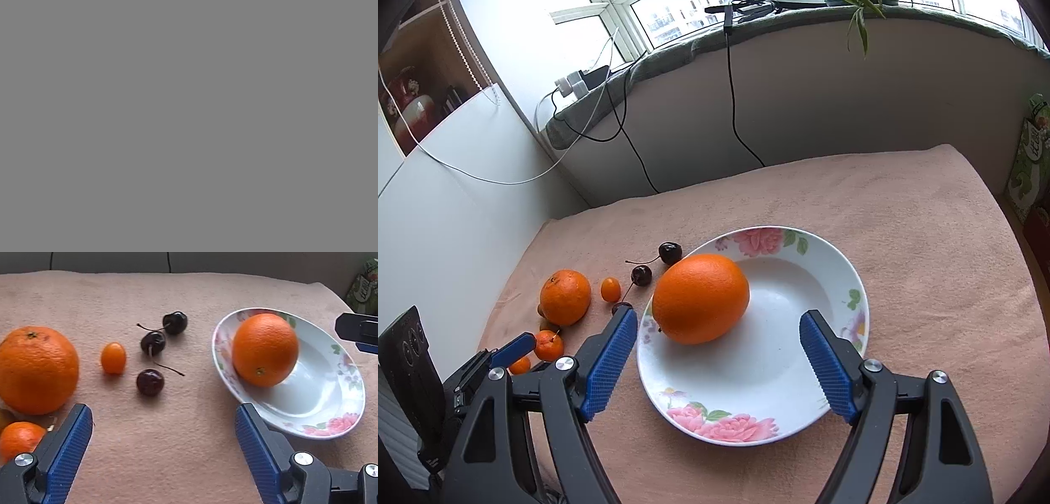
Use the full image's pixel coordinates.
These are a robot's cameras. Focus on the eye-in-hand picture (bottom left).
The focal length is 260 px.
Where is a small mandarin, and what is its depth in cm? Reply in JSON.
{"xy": [20, 440], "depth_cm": 13.4}
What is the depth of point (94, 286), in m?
0.333
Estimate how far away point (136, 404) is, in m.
0.214
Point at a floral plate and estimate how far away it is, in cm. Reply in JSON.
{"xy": [333, 423], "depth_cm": 19.2}
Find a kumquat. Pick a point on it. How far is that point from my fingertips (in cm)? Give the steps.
Where the fingertips would meet: pixel (163, 408), depth ≈ 13.1 cm
Kumquat: pixel (113, 357), depth ≈ 22.7 cm
Forward = object depth - fingertip depth = 22.7 - 13.1 = 9.6 cm
Right of the fingertips ≈ -4.4 cm
Down from the fingertips ≈ -1.9 cm
Straight-line distance = sqrt(forward^2 + right^2 + down^2) = sqrt(9.6^2 + (-4.4)^2 + (-1.9)^2) = 10.7 cm
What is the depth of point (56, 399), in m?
0.175
